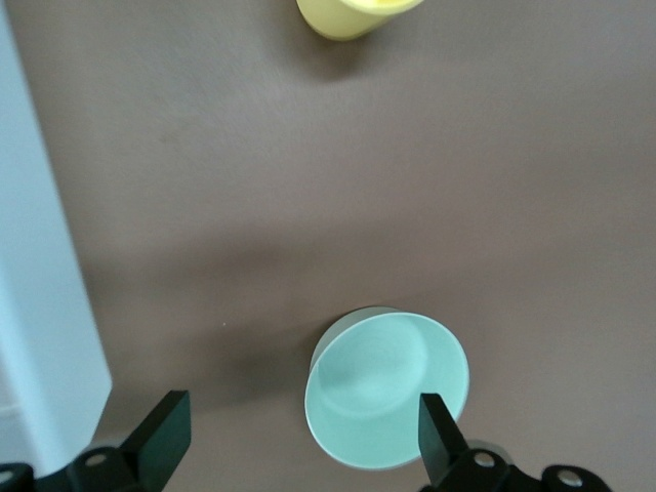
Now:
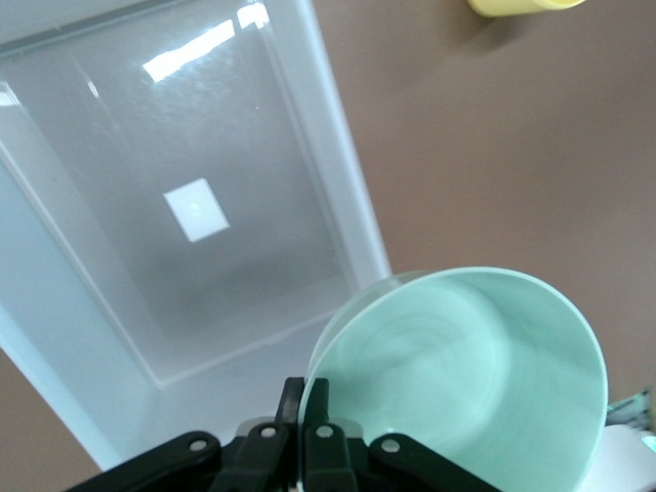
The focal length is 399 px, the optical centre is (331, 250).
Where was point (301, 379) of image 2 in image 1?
on the gripper
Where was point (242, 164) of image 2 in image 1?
out of view
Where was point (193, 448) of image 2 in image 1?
on the gripper
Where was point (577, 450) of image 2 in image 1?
moved
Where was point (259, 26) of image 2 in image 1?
out of view
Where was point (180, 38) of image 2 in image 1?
out of view
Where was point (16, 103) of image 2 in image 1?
out of view
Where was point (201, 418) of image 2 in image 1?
out of view
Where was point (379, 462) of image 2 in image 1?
on the gripper
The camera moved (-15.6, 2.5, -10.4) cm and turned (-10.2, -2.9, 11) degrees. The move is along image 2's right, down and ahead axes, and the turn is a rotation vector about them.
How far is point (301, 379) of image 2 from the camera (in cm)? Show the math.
In image 1: it moves with the camera, so can't triangulate
Depth by eye: about 15.8 cm
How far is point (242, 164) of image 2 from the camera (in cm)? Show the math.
In image 1: out of view, so can't triangulate
Depth by eye: about 33.2 cm
